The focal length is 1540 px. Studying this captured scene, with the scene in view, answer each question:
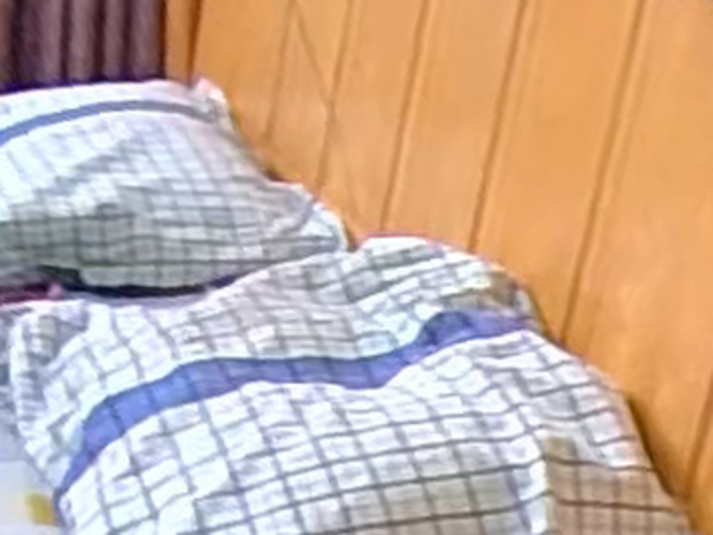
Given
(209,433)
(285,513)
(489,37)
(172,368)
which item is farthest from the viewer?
(489,37)

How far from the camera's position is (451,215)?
1634 millimetres

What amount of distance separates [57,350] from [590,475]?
472mm

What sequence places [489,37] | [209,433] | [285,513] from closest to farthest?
[285,513]
[209,433]
[489,37]

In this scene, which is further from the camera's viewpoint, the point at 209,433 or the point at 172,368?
the point at 172,368

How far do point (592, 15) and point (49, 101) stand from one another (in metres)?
0.801

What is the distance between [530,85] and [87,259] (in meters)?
0.438

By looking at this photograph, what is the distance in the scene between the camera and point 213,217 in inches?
58.78

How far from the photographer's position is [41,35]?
2.385 metres

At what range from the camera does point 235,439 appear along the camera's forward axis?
94.3cm

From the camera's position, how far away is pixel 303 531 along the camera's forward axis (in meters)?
0.854

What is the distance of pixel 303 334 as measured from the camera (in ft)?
3.604

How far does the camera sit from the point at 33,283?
1.426m

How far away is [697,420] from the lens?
0.951 metres

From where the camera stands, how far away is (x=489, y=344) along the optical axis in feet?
3.373

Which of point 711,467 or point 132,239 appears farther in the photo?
point 132,239

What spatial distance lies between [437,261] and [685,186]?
9.30 inches

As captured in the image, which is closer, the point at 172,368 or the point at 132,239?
the point at 172,368

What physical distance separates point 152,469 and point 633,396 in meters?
0.314

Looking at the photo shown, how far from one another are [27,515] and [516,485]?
14.12 inches

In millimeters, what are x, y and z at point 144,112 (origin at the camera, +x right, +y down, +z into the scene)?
(-228, -167, 1677)

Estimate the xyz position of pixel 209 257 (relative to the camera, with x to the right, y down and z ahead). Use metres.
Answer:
(-0.138, -0.009, 1.456)

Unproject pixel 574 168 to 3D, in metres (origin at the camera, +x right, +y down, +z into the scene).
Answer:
(0.196, -0.089, 1.380)
